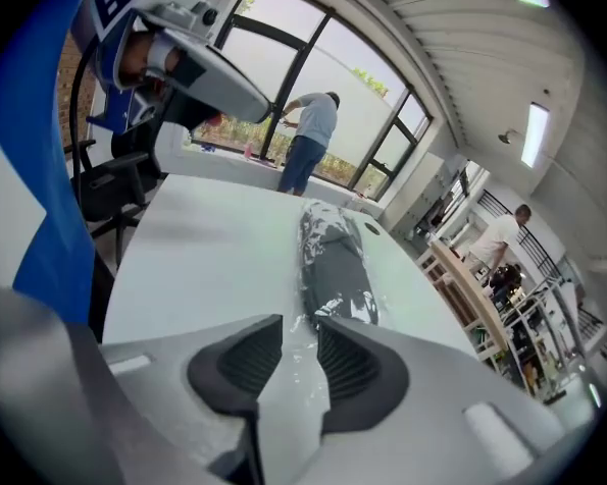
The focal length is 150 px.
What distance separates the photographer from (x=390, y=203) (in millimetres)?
3016

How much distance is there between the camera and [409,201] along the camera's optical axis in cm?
265.5

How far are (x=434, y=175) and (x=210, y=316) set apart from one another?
3.522 meters

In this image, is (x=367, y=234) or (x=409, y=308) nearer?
(x=409, y=308)

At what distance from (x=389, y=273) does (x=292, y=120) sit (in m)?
2.110

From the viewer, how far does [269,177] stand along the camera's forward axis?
1.906 metres

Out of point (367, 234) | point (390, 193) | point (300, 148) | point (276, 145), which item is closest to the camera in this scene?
point (367, 234)

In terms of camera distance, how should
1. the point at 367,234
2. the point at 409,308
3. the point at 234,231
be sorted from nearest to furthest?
the point at 234,231, the point at 409,308, the point at 367,234

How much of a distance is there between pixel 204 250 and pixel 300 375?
0.529 ft

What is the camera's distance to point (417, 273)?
371mm

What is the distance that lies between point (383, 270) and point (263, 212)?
26.5 centimetres

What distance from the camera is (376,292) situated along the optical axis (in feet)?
0.786

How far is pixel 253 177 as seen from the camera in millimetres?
1839

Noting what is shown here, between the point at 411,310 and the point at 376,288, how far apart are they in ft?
0.304

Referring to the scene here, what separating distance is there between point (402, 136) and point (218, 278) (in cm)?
355.3

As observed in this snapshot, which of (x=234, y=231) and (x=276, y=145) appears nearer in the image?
(x=234, y=231)

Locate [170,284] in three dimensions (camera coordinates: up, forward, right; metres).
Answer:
(-0.040, 0.111, -0.122)

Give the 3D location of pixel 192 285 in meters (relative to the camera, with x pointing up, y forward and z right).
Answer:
(-0.041, 0.122, -0.104)

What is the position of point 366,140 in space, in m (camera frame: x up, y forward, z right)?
(1.707, 2.180, 1.066)

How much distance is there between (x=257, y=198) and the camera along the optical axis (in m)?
0.288

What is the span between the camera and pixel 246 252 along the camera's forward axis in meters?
0.185

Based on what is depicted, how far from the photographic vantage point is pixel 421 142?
2.326m
